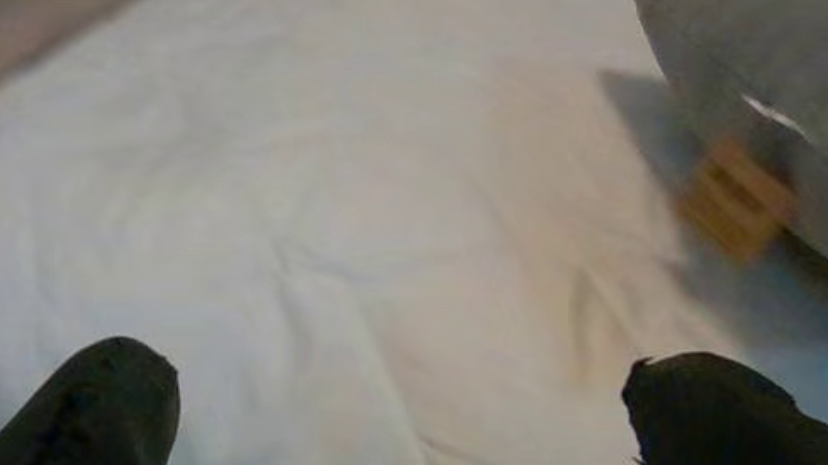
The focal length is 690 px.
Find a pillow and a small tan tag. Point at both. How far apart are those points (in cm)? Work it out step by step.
Pillow: at (776, 17), depth ≈ 28.5 cm
Small tan tag: at (742, 207), depth ≈ 28.5 cm
Gap in the image plane ≈ 8.0 cm
Depth gap = 28.5 - 28.5 = 0.0 cm
Distance = √(gap in the image plane² + depth gap²) = √(8.0² + 0.0²) = 8.0 cm
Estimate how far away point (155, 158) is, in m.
0.38
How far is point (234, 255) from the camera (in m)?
0.34
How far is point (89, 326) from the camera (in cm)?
31.5
